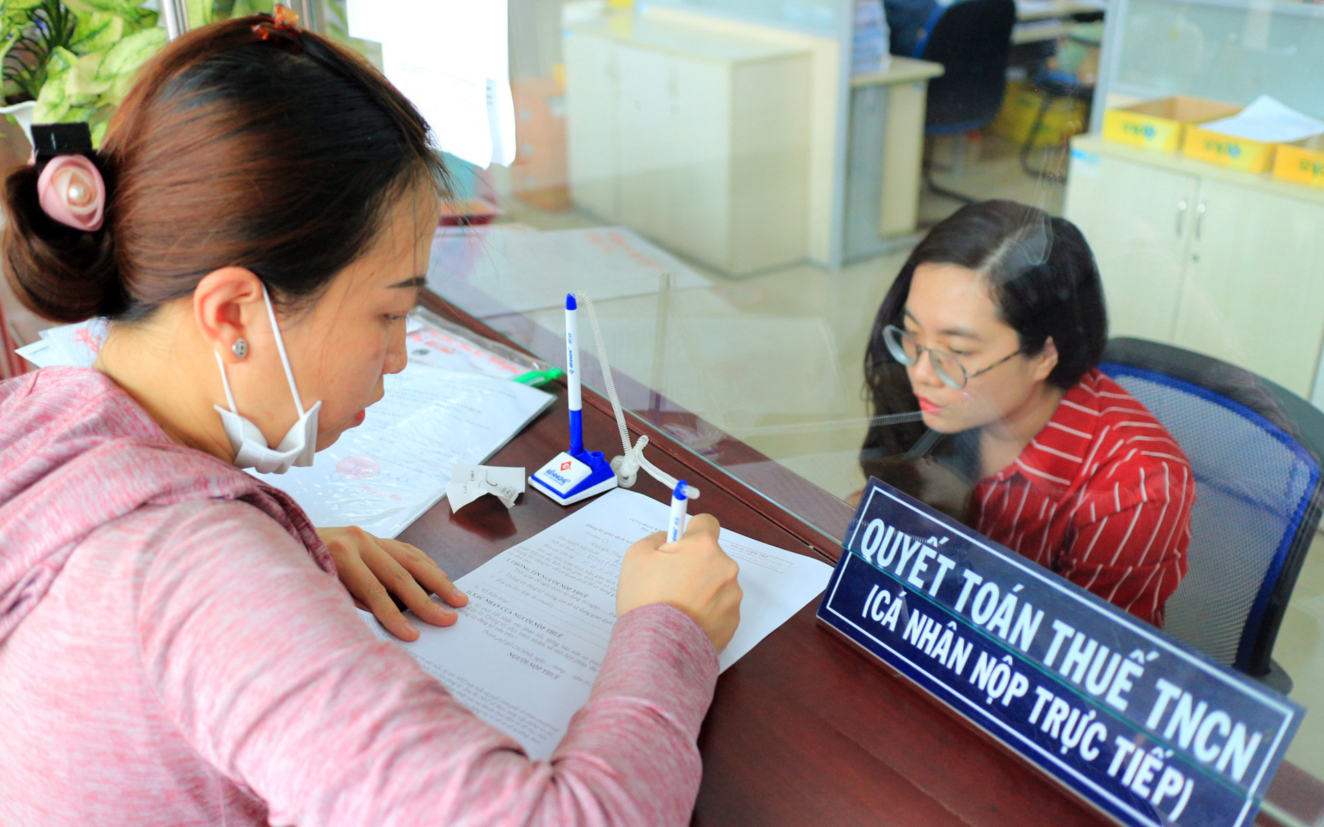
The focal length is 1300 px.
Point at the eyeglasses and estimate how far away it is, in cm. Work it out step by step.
Position in the image: (935, 358)
Endpoints: (883, 340), (987, 372)
Apparent size = √((987 - 883)² + (372 - 340)²) = 109 px
Actual size ≈ 9.7 cm
Depth = focal length · actual size / apparent size = 1300 · 9.7 / 109 = 115.7 cm
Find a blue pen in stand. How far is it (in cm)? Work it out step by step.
Position in the image: (576, 461)
Endpoints: (571, 294), (574, 500)
Apparent size = √((574 - 571)² + (500 - 294)²) = 206 px
Actual size ≈ 14.4 cm
Depth = focal length · actual size / apparent size = 1300 · 14.4 / 206 = 90.9 cm
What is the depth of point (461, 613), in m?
0.775
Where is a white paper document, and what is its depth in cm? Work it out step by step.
Position in the image: (576, 615)
Endpoints: (421, 663), (830, 568)
Apparent size = √((830 - 421)² + (663 - 568)²) = 420 px
Actual size ≈ 24.8 cm
Depth = focal length · actual size / apparent size = 1300 · 24.8 / 420 = 76.8 cm
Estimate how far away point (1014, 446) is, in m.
1.061
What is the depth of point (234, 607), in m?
0.574
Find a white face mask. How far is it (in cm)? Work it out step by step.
Position in the image: (253, 434)
Endpoints: (264, 284), (274, 473)
Apparent size = √((274 - 264)² + (473 - 284)²) = 189 px
Actual size ≈ 10.2 cm
Depth = focal length · actual size / apparent size = 1300 · 10.2 / 189 = 70.2 cm
